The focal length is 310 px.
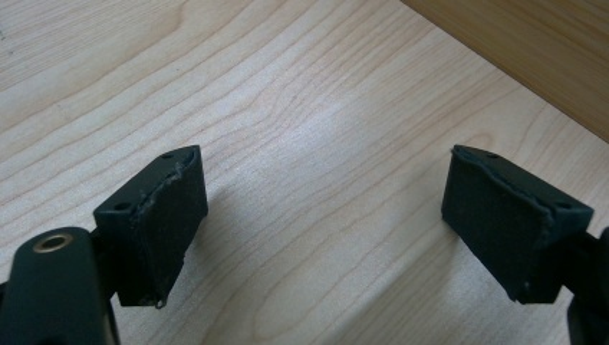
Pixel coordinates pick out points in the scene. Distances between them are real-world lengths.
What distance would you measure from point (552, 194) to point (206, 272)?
8.9 centimetres

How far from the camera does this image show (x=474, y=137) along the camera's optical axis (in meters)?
0.11

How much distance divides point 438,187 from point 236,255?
7.0 cm

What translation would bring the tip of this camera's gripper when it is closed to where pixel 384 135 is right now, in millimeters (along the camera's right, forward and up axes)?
(19, 1, 15)

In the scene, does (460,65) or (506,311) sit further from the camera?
(460,65)

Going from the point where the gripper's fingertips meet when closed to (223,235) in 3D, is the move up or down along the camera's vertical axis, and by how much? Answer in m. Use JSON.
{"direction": "down", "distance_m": 0.018}

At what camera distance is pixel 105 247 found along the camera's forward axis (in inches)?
2.48

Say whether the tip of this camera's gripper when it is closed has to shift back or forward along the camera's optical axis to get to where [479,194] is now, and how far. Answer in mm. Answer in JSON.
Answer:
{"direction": "back", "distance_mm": 34}

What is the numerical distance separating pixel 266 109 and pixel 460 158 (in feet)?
0.22

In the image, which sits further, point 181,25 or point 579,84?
point 181,25

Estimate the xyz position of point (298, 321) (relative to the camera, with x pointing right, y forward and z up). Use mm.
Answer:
(-2, 89, -42)

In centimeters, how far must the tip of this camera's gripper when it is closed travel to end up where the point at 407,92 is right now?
4.5

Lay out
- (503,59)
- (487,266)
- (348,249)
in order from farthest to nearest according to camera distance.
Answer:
(503,59), (348,249), (487,266)

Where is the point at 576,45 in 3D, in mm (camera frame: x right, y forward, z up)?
(89, 101, 42)

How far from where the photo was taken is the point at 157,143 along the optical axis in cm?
11.1

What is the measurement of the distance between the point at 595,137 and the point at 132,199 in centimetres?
15.1

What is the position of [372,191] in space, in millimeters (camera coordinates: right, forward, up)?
(23, 104, -6)

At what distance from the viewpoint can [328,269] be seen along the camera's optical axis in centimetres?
9.5

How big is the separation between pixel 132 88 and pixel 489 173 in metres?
0.12

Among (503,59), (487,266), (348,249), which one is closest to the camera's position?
(487,266)

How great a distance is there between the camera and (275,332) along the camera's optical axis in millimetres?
88

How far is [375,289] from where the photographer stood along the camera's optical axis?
0.303ft

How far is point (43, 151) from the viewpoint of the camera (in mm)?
109

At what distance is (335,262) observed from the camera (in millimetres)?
95

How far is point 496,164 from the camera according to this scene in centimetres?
7.6
